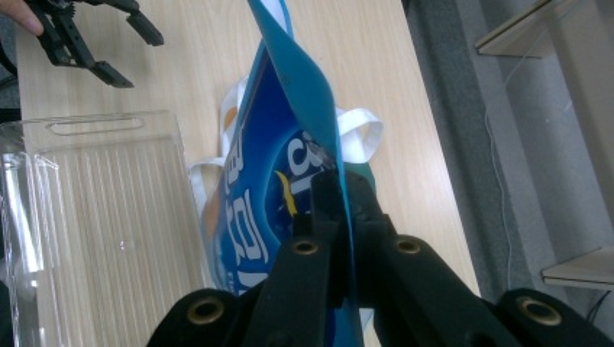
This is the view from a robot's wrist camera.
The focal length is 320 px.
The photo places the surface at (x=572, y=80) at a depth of 1.2 m.
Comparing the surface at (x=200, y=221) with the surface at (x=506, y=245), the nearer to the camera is the surface at (x=200, y=221).
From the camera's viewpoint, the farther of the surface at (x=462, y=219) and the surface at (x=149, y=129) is the surface at (x=462, y=219).
